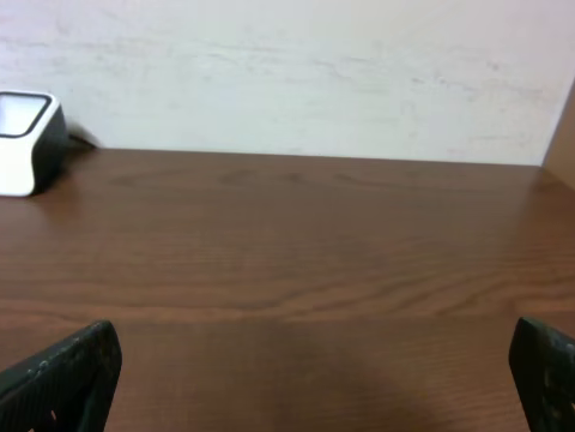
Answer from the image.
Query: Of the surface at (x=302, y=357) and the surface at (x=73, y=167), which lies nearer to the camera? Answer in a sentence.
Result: The closer one is the surface at (x=302, y=357).
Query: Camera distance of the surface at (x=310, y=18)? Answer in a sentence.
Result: Its depth is about 52.3 cm.
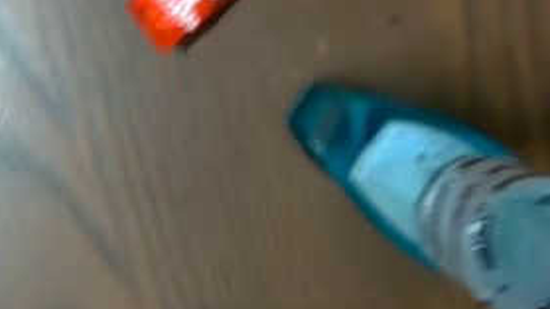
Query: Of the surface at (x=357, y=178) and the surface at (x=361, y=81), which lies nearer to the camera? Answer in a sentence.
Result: The closer one is the surface at (x=357, y=178).
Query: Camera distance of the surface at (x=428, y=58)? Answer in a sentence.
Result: Its depth is about 31.1 cm.
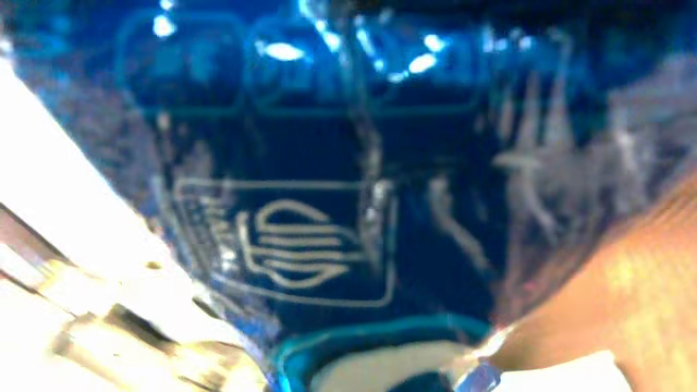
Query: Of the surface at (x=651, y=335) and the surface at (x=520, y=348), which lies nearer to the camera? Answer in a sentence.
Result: The closer one is the surface at (x=651, y=335).
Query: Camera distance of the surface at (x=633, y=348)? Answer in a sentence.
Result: Its depth is about 34.5 cm.
